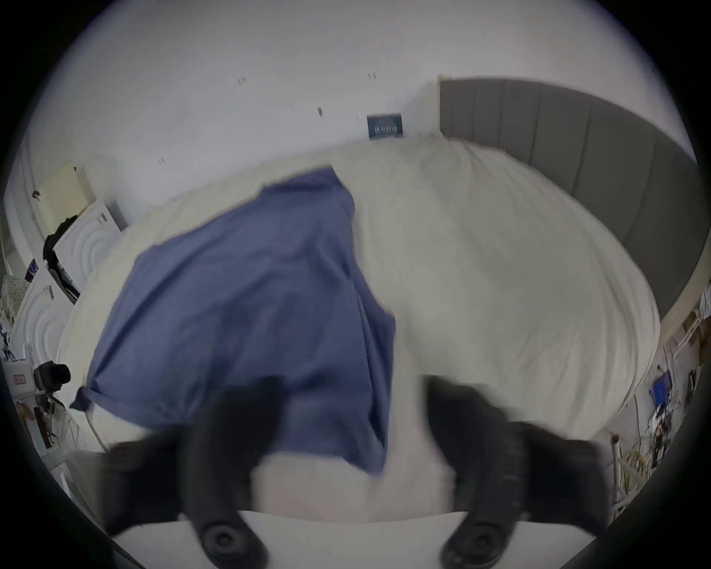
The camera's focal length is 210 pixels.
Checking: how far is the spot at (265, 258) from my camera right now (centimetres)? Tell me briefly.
Close to 29.3 cm.
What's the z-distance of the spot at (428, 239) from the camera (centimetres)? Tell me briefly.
28.0 cm or so.
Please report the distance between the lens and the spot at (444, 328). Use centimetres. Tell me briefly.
Approximately 19.7 cm.
